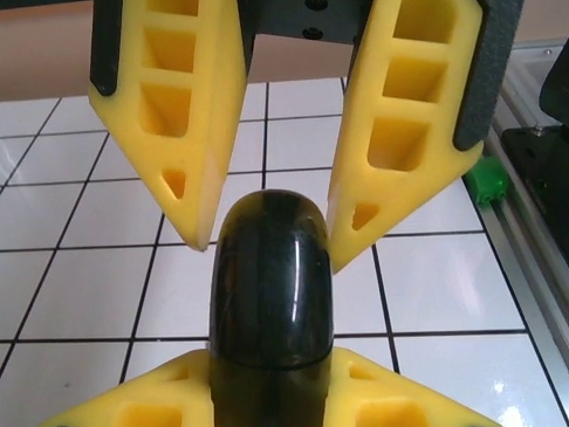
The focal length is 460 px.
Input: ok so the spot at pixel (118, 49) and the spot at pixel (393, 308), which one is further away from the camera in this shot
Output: spot at pixel (393, 308)
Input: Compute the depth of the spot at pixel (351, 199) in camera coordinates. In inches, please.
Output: 3.7
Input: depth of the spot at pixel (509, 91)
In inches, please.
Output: 22.7
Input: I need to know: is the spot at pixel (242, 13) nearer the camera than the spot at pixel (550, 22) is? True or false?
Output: true
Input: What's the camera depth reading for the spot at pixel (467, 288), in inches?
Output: 14.9
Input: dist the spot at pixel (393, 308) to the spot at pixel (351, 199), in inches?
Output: 11.7
